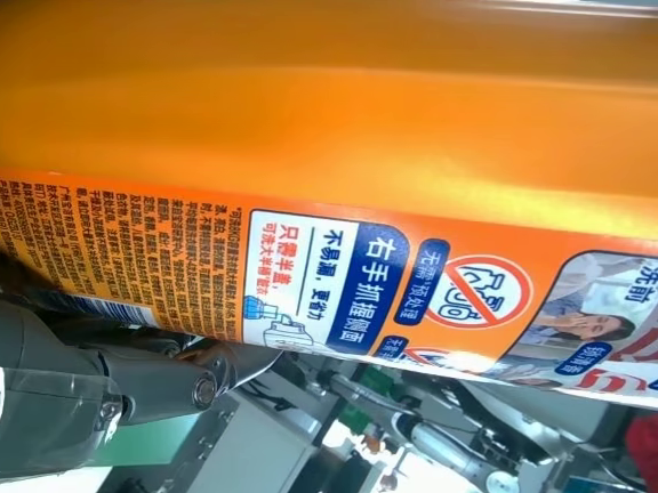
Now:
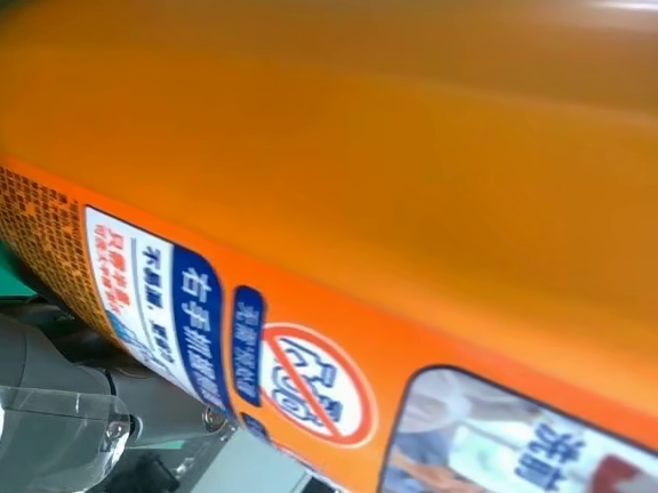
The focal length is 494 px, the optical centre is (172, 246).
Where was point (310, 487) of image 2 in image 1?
out of view
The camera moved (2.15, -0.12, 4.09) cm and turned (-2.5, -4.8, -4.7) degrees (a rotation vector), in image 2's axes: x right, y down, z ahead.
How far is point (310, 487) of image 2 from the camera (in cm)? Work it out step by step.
In image 1: out of view, so can't triangulate
Depth by eye ≈ 212.0 cm
